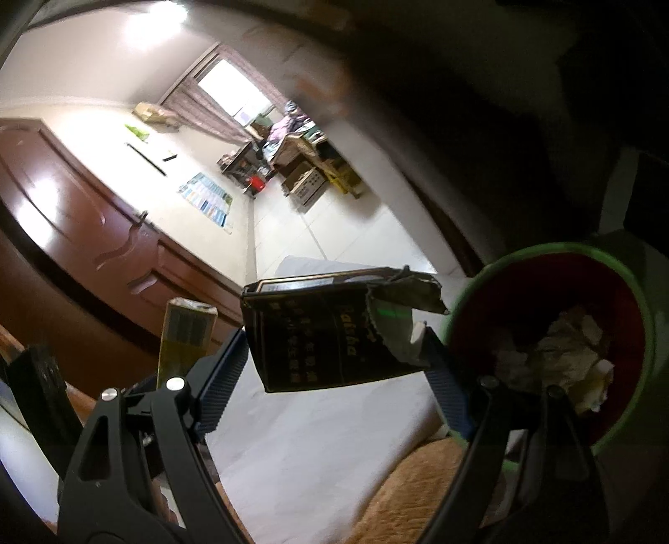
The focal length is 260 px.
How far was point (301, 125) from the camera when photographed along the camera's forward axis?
2.19 meters

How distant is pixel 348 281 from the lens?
0.10 meters

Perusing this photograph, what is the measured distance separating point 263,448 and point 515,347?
42.4 cm

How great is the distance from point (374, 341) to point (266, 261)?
6.934 ft

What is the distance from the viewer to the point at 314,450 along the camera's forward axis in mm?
295

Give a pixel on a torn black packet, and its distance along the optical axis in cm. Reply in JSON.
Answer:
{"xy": [326, 331], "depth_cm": 10.1}

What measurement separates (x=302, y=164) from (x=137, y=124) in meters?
2.33

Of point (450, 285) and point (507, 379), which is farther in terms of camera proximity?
point (450, 285)

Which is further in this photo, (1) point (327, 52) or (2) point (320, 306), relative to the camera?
(1) point (327, 52)

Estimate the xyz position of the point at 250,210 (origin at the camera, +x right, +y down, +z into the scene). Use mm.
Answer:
(-1228, -834, 3605)

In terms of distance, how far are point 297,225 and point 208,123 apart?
11.123ft

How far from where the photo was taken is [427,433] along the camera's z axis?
0.730 feet

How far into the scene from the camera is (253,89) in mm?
3736

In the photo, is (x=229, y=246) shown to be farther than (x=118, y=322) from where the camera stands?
Yes

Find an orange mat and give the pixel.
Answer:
(418,481)

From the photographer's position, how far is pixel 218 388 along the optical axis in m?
0.08

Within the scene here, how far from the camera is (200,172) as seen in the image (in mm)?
3048

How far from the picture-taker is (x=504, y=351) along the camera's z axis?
0.26 metres

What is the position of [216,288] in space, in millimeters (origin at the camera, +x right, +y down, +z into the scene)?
(-609, 112, 1241)

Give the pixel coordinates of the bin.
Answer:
(644, 327)
